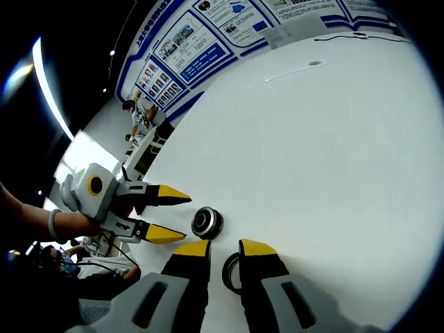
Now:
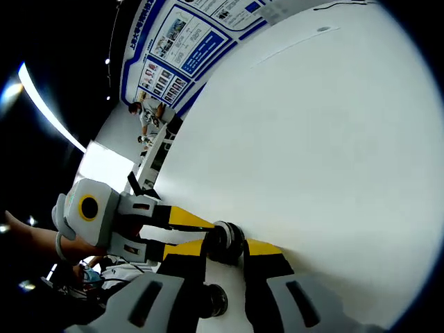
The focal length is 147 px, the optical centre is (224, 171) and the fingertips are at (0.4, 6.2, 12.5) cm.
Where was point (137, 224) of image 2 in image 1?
[129, 205]
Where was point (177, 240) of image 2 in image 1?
[161, 221]
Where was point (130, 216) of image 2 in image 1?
[126, 197]
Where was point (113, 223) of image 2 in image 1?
[111, 202]
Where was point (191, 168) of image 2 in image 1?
[182, 170]
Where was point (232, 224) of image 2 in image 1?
[218, 212]
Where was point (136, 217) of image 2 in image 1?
[131, 197]
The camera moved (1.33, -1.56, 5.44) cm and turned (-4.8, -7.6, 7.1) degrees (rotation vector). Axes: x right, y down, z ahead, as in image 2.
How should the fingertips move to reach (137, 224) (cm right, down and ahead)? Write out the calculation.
Same point in image 1: (129, 205)
Lens distortion: too large to triangulate
Depth ≈ 16.2 cm
Right of the camera ≈ -11.7 cm
Down from the camera ≈ 7.1 cm
Offset = (right, down, depth) - fingertips = (-11.7, 7.1, 16.2) - (0.4, 6.2, 12.5) = (-12.1, 0.9, 3.7) cm
Would closing now pinch that exact spot? no
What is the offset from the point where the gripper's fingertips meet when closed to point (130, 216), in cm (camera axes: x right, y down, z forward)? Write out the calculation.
Same point in image 1: (126, 197)
Lens distortion: too large to triangulate
Depth ≈ 14.3 cm
Right of the camera ≈ -11.2 cm
Down from the camera ≈ 5.4 cm
Offset = (right, down, depth) - fingertips = (-11.2, 5.4, 14.3) - (0.4, 6.2, 12.5) = (-11.6, -0.8, 1.8) cm
Would closing now pinch that exact spot? no
